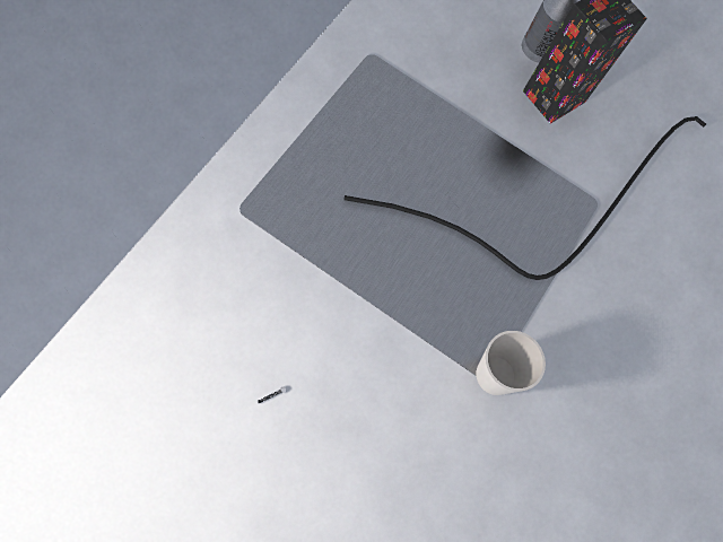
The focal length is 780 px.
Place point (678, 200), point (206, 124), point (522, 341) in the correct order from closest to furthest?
1. point (522, 341)
2. point (678, 200)
3. point (206, 124)

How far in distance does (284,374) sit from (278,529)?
17.7 centimetres

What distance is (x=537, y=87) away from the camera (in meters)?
1.104

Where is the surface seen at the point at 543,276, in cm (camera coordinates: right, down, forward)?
(23.9, 0.7, 102.6)

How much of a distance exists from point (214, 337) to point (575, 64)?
22.71 inches

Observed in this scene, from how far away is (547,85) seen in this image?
3.552 feet

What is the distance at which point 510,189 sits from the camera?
3.520 feet

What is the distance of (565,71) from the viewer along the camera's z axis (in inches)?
40.83

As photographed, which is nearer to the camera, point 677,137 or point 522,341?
point 522,341

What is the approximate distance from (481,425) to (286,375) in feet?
0.805

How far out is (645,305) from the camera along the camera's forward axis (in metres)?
1.042

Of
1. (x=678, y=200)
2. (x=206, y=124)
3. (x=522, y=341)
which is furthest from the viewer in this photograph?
(x=206, y=124)

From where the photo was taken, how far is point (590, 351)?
1.008m

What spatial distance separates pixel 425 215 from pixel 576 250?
21.0 centimetres

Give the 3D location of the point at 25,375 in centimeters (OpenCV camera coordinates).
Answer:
(-38.6, 12.0, 89.9)

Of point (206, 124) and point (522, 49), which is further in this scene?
point (206, 124)

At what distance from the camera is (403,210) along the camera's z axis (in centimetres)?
103.3

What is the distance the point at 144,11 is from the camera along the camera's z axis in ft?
6.551

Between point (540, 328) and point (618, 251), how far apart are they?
166mm

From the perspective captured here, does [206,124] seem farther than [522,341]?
Yes

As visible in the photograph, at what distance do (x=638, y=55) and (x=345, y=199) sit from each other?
52.7 cm

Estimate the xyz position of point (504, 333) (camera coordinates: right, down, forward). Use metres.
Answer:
(0.167, 0.073, 0.915)

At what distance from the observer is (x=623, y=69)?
117.6 centimetres
